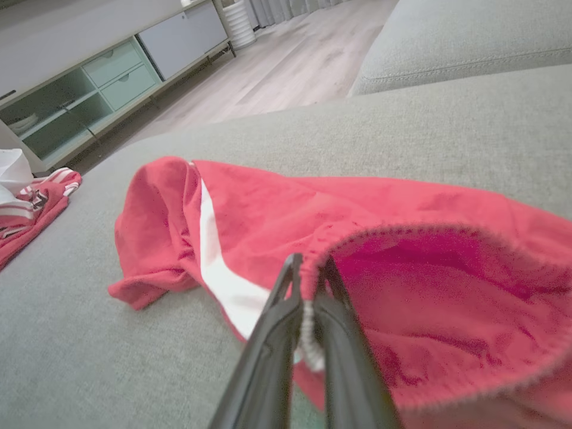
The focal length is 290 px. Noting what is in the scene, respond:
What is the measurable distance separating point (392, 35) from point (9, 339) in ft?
2.171

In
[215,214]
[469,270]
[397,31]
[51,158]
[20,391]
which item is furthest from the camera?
[51,158]

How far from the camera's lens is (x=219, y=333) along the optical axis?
155mm

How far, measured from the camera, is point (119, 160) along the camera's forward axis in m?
0.484

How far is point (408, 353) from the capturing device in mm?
98

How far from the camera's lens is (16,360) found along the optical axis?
216mm

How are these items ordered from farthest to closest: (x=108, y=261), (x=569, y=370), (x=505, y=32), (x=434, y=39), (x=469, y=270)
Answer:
(x=434, y=39) > (x=505, y=32) > (x=108, y=261) > (x=469, y=270) > (x=569, y=370)

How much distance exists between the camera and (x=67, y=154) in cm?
172.7

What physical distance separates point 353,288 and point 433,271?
34 millimetres

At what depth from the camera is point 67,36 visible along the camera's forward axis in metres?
2.032

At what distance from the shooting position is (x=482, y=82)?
0.833 feet

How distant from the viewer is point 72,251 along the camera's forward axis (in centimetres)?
29.3

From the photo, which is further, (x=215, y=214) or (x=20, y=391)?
(x=20, y=391)

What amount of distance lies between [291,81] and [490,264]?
1.813m

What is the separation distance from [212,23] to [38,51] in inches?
51.43

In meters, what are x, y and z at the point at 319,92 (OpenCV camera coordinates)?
(0.162, -0.588, 1.463)

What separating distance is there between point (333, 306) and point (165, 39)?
8.662 feet

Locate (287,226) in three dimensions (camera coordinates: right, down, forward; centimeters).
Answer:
(0.1, 0.6, 15.6)

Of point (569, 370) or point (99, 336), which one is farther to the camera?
point (99, 336)

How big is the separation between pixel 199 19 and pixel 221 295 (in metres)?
2.926

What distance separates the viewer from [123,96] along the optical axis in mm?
1996

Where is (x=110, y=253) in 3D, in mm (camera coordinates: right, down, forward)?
(-151, 34, 260)

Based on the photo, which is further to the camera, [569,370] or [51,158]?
[51,158]
